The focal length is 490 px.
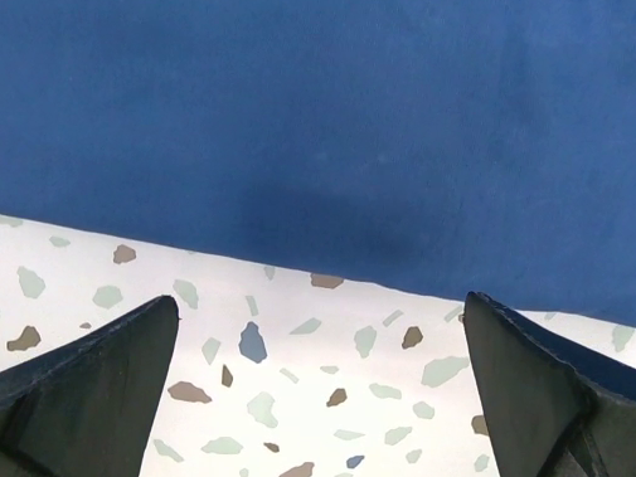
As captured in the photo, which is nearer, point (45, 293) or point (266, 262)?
point (266, 262)

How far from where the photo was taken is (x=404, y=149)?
0.185 metres

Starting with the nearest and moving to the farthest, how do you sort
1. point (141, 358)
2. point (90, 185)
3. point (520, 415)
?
point (520, 415), point (141, 358), point (90, 185)

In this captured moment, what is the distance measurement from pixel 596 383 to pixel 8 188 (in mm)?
222

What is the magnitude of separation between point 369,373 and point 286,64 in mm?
142

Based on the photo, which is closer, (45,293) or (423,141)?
(423,141)

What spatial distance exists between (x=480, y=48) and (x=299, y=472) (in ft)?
0.716

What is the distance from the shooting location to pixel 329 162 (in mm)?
190

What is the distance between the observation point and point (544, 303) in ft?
0.671

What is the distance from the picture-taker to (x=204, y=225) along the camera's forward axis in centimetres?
20.4

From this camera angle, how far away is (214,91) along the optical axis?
0.184m

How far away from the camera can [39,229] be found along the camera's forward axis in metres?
0.219

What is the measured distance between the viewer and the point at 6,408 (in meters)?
0.076

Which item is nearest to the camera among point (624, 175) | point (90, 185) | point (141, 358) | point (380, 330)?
point (141, 358)

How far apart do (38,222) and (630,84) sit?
9.51 inches

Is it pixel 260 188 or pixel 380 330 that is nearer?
pixel 260 188

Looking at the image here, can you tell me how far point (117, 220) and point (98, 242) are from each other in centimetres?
1.9

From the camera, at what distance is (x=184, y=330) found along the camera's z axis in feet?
0.759

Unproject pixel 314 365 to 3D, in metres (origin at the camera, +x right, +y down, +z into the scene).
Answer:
(-0.001, 0.059, 0.233)

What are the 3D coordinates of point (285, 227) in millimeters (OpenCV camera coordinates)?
(-13, -5, 201)

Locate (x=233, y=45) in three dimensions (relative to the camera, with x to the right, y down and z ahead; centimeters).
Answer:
(-3.1, -7.0, 17.8)

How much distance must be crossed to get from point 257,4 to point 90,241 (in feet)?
0.404

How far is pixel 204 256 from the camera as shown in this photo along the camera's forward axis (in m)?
0.217
